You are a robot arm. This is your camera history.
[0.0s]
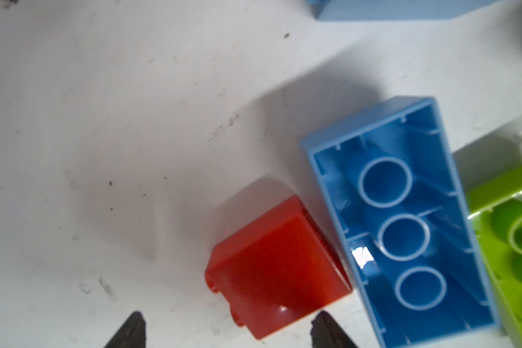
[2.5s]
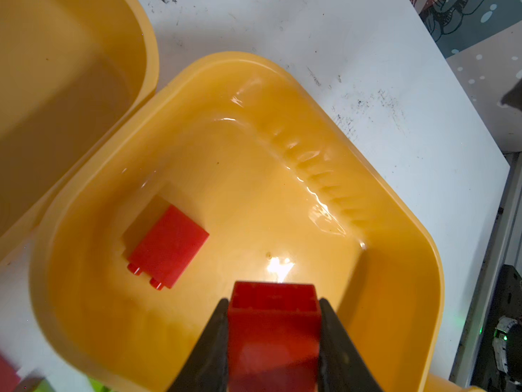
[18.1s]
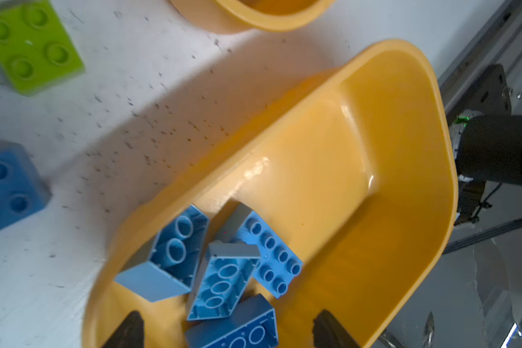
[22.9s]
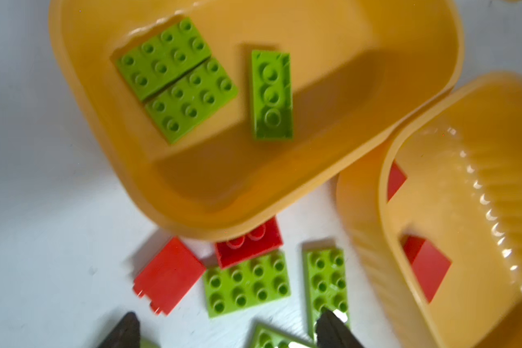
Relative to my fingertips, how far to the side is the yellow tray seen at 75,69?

left 74 millimeters

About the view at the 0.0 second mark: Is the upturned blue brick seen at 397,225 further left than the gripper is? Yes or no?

no

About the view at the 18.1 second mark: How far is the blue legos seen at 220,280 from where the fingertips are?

approximately 78 millimeters

